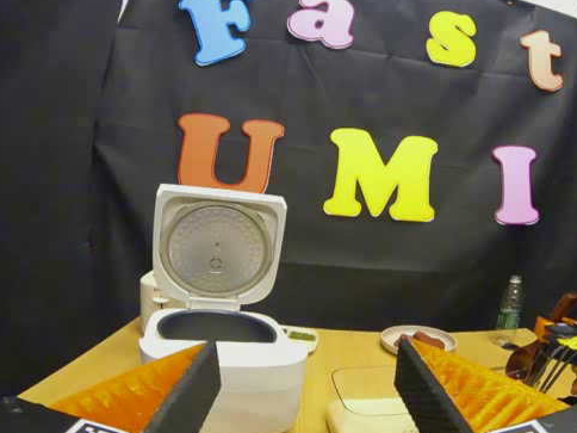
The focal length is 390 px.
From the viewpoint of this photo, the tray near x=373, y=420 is 0.474m away.
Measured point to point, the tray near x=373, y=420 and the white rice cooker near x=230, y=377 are 0.227m apart.
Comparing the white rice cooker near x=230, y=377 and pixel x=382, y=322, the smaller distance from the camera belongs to the white rice cooker near x=230, y=377.
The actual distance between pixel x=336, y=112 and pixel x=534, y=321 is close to 0.968m.
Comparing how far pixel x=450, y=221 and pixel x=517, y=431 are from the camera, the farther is pixel x=450, y=221.
